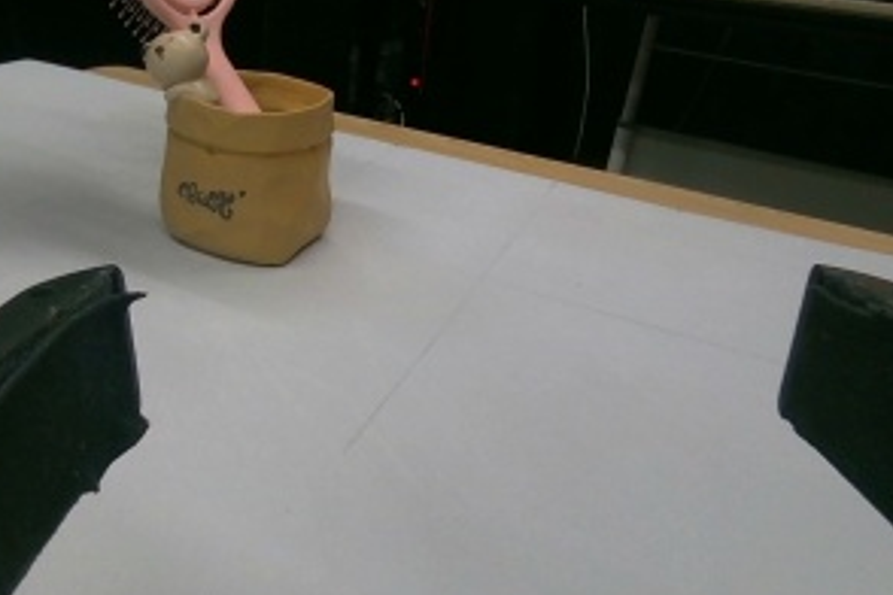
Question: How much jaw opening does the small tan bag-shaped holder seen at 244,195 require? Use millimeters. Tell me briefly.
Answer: 76 millimetres wide.

